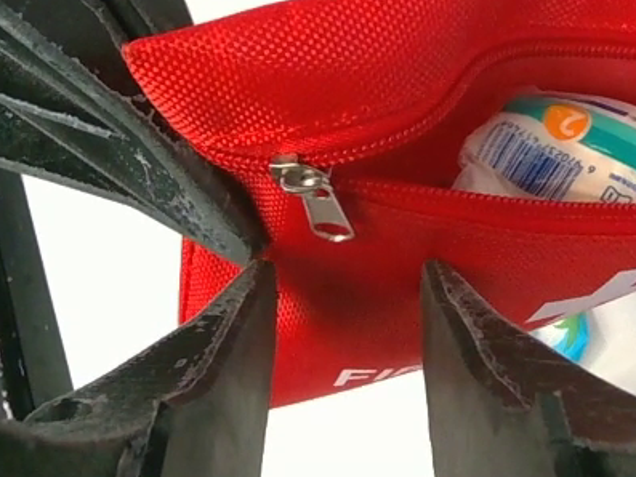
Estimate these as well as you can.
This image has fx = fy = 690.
1. distance from camera to point (611, 362)?
39.3 cm.
2. Depth to the white-and-teal packet located at (599, 154), please.
13.8 cm.
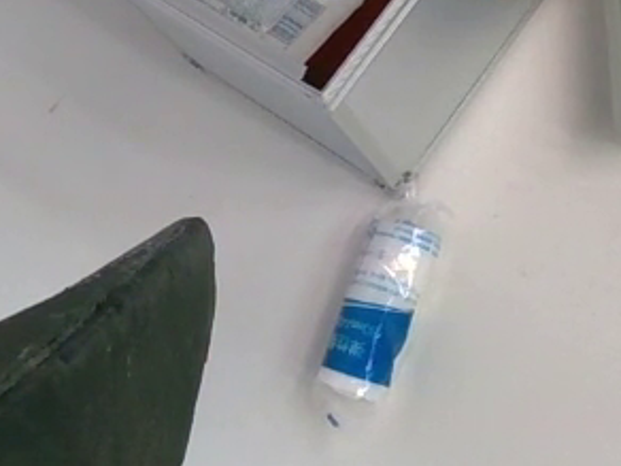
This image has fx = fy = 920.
3. distance from camera to point (54, 205)?
53.8 cm.
4. Depth to the small blue-label bottle located at (383, 307), please.
42.0 cm.
